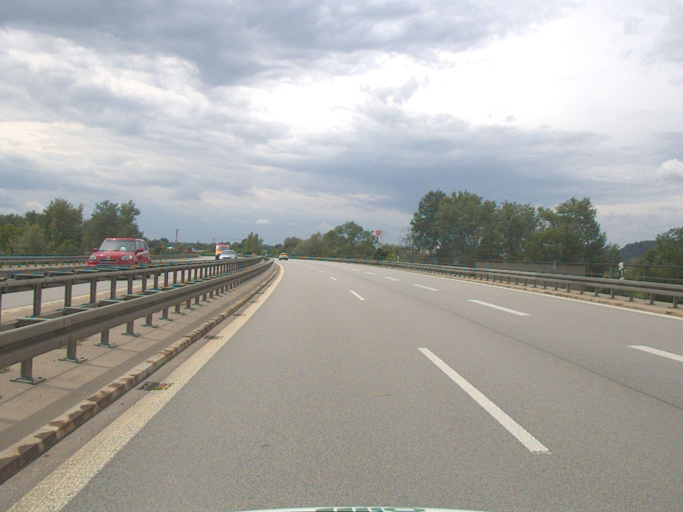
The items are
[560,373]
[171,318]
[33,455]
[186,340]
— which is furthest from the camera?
[171,318]

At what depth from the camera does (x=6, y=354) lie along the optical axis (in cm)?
563

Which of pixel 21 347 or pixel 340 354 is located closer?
pixel 21 347

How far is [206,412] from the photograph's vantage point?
6577mm

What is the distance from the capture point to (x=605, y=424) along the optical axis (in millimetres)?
6191

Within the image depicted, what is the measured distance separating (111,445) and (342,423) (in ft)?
6.46

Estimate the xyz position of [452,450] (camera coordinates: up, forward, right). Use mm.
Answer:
(-1425, 5302, 847)

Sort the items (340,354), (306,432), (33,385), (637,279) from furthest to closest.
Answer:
1. (637,279)
2. (340,354)
3. (33,385)
4. (306,432)

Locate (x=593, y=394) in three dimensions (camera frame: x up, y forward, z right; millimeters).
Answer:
(-1417, 7422, 2695)

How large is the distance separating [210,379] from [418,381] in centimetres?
249

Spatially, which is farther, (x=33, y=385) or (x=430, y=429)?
(x=33, y=385)

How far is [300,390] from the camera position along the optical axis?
25.0ft

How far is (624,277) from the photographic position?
22.4m

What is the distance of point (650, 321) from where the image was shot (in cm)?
1558

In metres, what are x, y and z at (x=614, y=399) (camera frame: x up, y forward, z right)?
(-1.44, 7.27, 2.87)

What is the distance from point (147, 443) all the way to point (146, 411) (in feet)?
3.58

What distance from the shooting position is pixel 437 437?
567 centimetres

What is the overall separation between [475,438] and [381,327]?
8.46 m

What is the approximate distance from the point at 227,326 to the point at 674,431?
9.78 m

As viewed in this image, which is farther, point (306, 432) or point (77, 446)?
point (306, 432)

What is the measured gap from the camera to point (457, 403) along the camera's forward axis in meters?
6.91

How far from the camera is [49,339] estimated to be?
648 centimetres

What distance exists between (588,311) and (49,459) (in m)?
15.6
